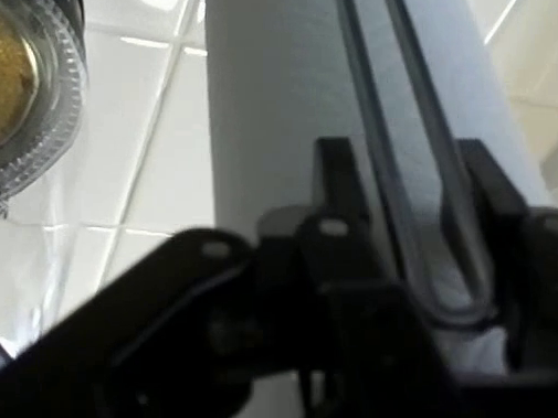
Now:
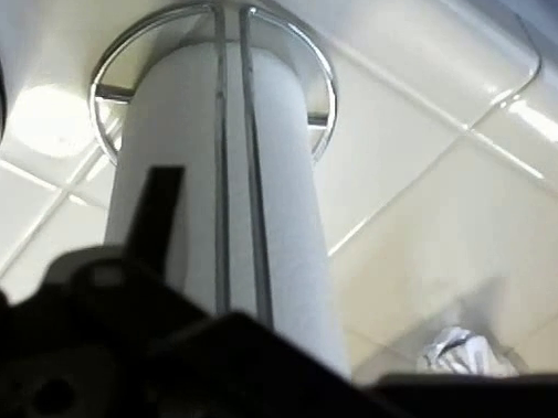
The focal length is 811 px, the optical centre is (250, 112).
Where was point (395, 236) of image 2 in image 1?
out of view
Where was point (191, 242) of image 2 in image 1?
[314, 61]
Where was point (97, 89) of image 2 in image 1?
out of view
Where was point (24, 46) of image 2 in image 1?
out of view
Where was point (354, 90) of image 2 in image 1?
out of view
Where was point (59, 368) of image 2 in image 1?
on the gripper
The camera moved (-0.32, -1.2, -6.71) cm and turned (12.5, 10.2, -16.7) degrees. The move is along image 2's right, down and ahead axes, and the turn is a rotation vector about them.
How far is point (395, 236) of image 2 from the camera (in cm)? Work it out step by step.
Match in image 1: out of view, so can't triangulate
Depth by eye ≈ 47.5 cm
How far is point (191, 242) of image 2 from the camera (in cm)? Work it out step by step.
Match in image 1: (314, 61)
Lens distortion: small
Without the rotation = (314, 61) rotated by (-12.5, -10.2, 16.7) degrees = (157, 237)
Shift in x = 157 - 191 = -34 px
Pixels from centre = 157 - 250 = -93 px
Depth = (focal length × move right - pixels from centre × move ahead) / shift = (811 × (-0.32) - (-93) × (-6.71)) / (-34) = (-259.52 - 624.03) / (-34) = -883.55 / (-34) = 26.0 cm
